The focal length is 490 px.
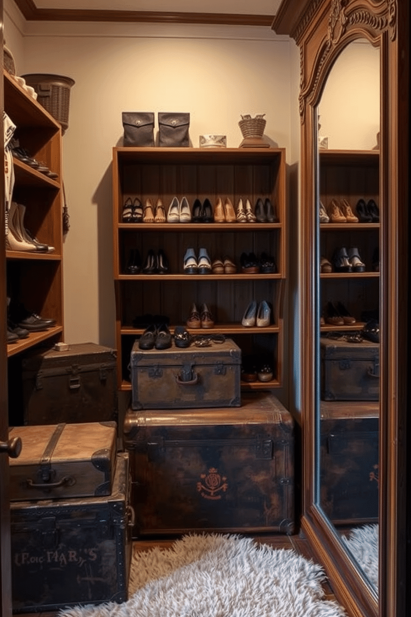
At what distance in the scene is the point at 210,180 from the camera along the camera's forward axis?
2899mm

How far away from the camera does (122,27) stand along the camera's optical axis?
283 centimetres

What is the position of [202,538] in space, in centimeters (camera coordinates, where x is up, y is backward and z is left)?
(-105, -225, 1)

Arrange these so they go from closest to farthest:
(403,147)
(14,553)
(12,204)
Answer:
(403,147)
(14,553)
(12,204)

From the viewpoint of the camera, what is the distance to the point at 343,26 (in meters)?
1.70

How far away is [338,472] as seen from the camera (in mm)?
1916

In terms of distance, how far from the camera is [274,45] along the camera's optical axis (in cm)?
290

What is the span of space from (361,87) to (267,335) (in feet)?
5.31

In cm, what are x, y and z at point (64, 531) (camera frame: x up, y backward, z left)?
(-82, -182, 52)

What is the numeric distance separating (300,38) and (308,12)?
163 millimetres

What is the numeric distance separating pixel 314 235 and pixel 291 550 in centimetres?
141

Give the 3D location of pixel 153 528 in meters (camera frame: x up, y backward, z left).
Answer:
(-1.03, -2.31, 0.24)

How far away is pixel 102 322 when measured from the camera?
2.96m

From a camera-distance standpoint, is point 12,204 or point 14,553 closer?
point 14,553

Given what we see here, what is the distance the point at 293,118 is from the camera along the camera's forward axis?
2848 millimetres

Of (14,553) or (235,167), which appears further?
(235,167)

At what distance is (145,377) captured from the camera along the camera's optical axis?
7.93ft

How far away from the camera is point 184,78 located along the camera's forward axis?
288 centimetres

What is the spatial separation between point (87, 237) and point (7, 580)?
81.1 inches

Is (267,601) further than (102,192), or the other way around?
(102,192)

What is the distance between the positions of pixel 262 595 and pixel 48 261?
1922 millimetres

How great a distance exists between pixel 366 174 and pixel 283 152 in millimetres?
1106

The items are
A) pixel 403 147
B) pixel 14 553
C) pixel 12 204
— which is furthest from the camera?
pixel 12 204
